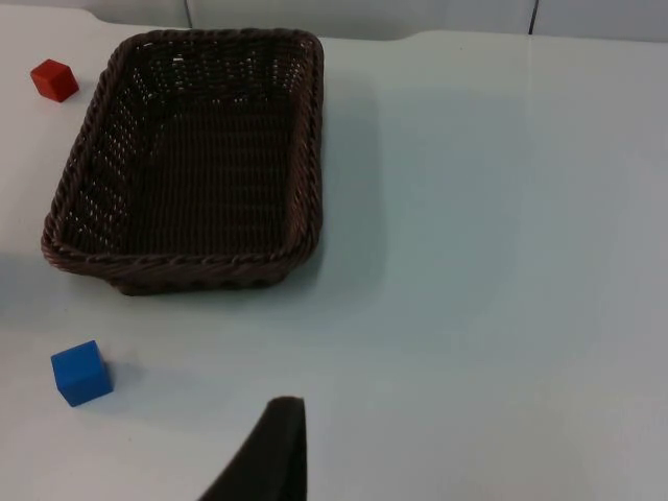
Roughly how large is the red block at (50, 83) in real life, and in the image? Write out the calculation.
Actual size ≈ 4.0 cm
Edges: (38, 92), (70, 69)
Size in pixels = √((70 - 38)² + (92 - 69)²) = 39 px
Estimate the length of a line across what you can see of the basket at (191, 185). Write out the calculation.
Actual size ≈ 18.8 cm
Edges: (68, 161), (318, 161)
Size in pixels = 318 - 68 = 250 px
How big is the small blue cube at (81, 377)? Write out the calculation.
Actual size ≈ 3.6 cm
Edges: (70, 348), (90, 399)
Size in pixels = √((90 - 70)² + (399 - 348)²) = 55 px
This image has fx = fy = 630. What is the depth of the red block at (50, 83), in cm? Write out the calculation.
Distance = focal length · actual size / size in pixels = 630 · 4.0 / 39 = 64.6 cm
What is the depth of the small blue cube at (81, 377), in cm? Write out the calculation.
Distance = focal length · actual size / size in pixels = 630 · 3.6 / 55 = 41.2 cm
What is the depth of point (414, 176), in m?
0.57
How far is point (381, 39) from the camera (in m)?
0.75
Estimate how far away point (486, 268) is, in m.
0.50
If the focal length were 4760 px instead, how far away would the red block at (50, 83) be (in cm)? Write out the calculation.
Distance = focal length · actual size / size in pixels = 4760 · 4.0 / 39 = 488.2 cm
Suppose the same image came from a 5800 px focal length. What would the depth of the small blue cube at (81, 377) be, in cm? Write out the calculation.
Distance = focal length · actual size / size in pixels = 5800 · 3.6 / 55 = 379.6 cm
